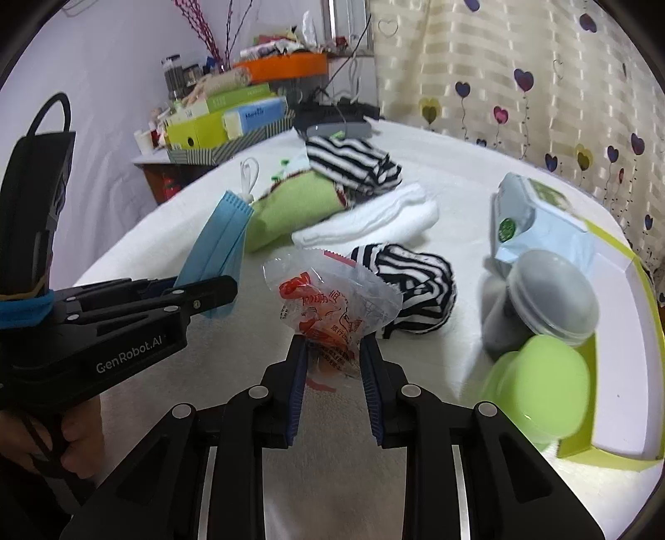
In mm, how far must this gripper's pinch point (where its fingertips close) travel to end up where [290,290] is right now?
37

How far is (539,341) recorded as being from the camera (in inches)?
3.34

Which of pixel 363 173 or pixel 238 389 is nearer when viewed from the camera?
pixel 238 389

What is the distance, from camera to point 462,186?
29.4 centimetres

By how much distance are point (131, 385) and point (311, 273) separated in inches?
6.45

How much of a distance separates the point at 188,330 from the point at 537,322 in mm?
227

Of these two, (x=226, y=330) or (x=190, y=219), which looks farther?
(x=190, y=219)

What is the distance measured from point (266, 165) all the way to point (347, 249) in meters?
0.281

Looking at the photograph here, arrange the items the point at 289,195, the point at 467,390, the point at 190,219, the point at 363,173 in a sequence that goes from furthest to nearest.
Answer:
the point at 190,219 → the point at 289,195 → the point at 363,173 → the point at 467,390

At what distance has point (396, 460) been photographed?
0.107 m

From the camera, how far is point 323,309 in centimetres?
11.6

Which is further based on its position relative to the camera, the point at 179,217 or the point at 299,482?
the point at 179,217

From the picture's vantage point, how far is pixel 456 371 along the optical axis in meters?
0.139

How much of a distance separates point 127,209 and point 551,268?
1.249m

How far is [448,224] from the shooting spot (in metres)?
0.238

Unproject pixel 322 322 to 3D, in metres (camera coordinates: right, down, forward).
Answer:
(-0.004, 0.020, 0.115)

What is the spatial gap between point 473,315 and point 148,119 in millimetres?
1204

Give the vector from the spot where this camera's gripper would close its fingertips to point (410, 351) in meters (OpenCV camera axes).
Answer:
(0.049, 0.010, 0.023)

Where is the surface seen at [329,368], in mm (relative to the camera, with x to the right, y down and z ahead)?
(-1, 45, 122)

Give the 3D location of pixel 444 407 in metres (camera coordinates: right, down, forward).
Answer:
(0.035, 0.040, 0.066)

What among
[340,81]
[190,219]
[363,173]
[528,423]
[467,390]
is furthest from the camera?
[340,81]

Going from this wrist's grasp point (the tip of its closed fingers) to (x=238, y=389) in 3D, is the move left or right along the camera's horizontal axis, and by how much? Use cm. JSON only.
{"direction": "left", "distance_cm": 5.8}

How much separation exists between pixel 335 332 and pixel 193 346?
0.114m

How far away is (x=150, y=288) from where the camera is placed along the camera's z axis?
0.440ft

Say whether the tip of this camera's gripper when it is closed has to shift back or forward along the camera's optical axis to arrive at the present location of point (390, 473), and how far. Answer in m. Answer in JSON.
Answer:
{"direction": "back", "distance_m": 0.027}

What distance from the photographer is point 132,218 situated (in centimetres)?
84.0

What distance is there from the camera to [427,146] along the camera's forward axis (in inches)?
15.76
